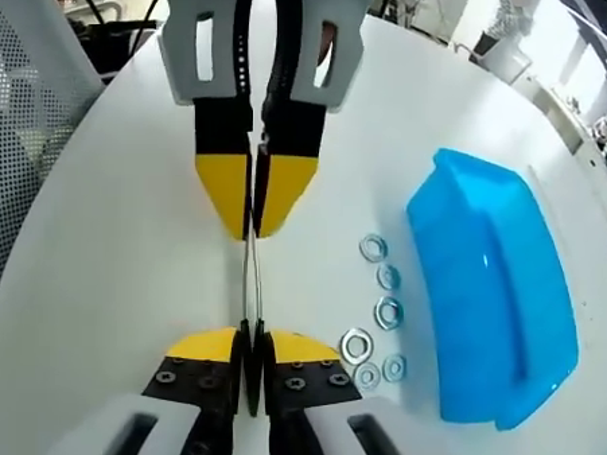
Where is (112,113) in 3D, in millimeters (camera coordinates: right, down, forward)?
(-144, -86, 169)

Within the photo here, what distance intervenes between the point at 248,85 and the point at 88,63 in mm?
196

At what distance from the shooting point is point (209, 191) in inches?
4.40

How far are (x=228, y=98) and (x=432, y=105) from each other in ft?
1.045

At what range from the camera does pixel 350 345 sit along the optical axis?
0.138 m

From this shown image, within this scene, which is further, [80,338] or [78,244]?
[78,244]

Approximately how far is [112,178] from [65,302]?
0.267 feet

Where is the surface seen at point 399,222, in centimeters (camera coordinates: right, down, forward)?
(6.7, -0.2, 19.1)

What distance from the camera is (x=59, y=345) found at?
0.089 meters

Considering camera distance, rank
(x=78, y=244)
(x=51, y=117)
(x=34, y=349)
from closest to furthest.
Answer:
(x=34, y=349)
(x=78, y=244)
(x=51, y=117)

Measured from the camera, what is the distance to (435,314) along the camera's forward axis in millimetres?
157

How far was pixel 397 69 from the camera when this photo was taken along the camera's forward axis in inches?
13.90

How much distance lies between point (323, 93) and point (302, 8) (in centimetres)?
3.4

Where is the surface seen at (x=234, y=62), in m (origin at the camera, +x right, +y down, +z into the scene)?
(-0.023, -0.058, 0.086)

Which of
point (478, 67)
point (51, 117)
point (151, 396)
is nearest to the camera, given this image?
point (151, 396)

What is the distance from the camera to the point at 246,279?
0.459 ft

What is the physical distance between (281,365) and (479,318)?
0.106m

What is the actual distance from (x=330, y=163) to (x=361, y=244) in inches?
2.56

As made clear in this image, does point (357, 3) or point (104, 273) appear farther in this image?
point (104, 273)

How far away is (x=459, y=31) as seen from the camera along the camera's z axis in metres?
2.994

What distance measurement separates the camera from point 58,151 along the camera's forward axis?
0.506 ft

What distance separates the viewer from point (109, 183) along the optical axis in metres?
0.141

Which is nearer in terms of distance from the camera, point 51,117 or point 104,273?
point 104,273
